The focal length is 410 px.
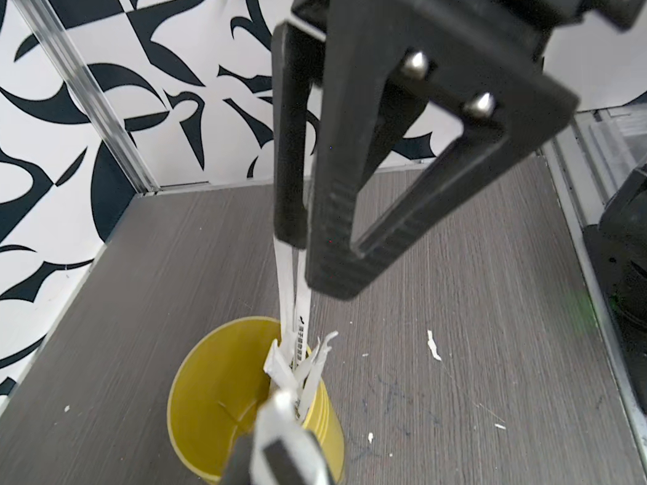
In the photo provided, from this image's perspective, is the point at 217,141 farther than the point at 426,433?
Yes

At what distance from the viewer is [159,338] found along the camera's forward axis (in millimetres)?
546

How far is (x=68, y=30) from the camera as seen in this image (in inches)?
24.84

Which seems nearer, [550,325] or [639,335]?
[639,335]

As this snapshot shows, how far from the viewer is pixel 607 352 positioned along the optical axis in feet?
1.421

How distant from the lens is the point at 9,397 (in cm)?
54.3

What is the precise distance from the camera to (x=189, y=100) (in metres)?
0.698

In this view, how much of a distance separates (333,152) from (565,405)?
0.399 meters

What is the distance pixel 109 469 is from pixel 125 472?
23 millimetres

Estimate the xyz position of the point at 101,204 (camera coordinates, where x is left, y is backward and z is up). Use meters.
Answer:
(0.431, -0.742, 0.069)

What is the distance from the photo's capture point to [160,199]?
0.776 m

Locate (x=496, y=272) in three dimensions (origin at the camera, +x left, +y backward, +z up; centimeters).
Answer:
(-19.5, -51.3, -3.1)

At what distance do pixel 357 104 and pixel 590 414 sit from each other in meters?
0.407

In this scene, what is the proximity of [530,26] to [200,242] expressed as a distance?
2.015 feet

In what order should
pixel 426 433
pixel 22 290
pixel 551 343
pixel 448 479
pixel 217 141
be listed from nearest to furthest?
pixel 448 479 → pixel 426 433 → pixel 551 343 → pixel 22 290 → pixel 217 141

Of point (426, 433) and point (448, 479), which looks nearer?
point (448, 479)

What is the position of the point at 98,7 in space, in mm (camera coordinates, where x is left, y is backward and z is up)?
(361, -601, 353)

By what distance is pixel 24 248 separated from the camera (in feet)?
1.940

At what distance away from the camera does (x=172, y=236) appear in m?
0.689

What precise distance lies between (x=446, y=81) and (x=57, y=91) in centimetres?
76.8

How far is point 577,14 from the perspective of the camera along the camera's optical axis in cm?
10.5

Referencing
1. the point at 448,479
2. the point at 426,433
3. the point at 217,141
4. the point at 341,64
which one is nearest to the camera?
the point at 341,64

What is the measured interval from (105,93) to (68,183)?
0.171m
